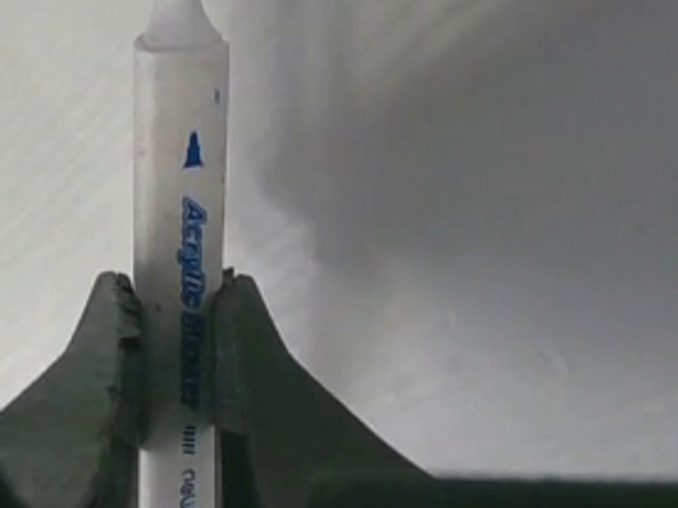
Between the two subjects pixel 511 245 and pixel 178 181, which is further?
pixel 511 245

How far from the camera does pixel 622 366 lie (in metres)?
0.142

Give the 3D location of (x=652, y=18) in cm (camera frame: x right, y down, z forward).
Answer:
(3.7, -2.9, 12.0)

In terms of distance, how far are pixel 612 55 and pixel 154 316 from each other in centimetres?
6.7

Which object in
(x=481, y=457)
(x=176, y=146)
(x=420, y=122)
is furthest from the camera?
(x=481, y=457)

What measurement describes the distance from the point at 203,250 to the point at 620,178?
5.5 cm

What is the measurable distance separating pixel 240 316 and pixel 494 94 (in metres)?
0.046

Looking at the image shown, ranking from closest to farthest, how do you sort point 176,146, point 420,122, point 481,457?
point 176,146
point 420,122
point 481,457

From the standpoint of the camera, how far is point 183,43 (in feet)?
0.379

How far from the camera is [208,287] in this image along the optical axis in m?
0.128

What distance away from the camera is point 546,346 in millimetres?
146

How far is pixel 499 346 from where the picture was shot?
0.150 meters

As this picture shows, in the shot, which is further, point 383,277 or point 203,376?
point 383,277

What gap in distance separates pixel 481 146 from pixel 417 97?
0.037 feet

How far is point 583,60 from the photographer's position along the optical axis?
126 mm

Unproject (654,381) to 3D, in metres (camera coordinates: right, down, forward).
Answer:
(0.043, 0.017, 0.141)

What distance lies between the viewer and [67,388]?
0.095 meters

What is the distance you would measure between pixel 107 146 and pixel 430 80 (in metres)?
0.063

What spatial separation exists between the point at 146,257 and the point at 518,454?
0.068m

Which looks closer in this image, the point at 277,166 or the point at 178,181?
the point at 178,181

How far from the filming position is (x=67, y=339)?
0.639 ft

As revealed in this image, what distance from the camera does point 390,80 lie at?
0.139 meters

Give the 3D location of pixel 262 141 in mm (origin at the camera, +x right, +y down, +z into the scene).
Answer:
(-12, -18, 153)
